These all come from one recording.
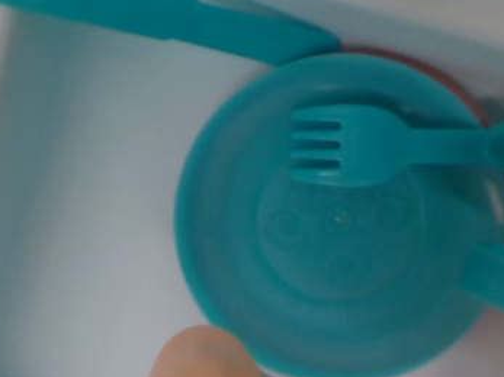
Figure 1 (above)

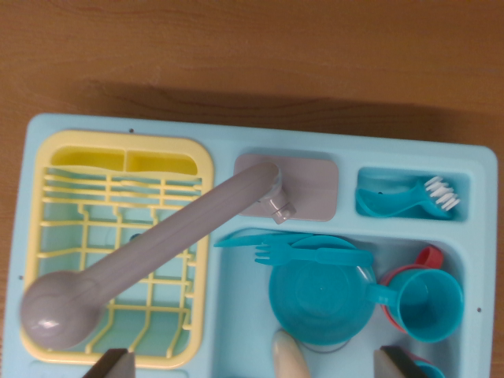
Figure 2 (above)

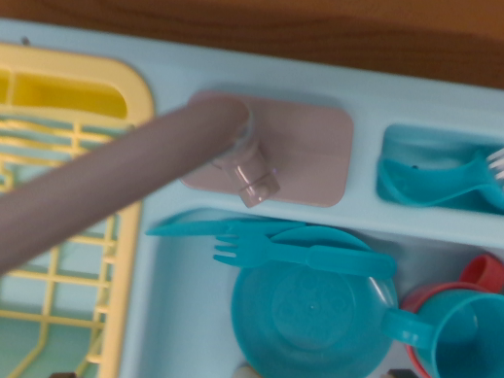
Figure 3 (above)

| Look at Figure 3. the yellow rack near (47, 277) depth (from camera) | 35.4cm. |
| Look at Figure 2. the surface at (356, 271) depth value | 44.3cm. |
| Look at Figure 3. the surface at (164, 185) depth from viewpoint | 15.0cm. |
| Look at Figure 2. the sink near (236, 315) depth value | 44.7cm. |
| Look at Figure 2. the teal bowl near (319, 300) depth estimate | 44.7cm. |
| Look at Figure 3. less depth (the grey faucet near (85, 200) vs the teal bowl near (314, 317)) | The grey faucet. |
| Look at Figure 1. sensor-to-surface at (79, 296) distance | 27.6cm. |
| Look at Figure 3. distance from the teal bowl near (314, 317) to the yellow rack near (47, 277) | 16.2cm. |
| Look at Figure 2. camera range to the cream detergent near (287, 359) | 38.9cm. |
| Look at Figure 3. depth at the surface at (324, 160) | 29.1cm. |
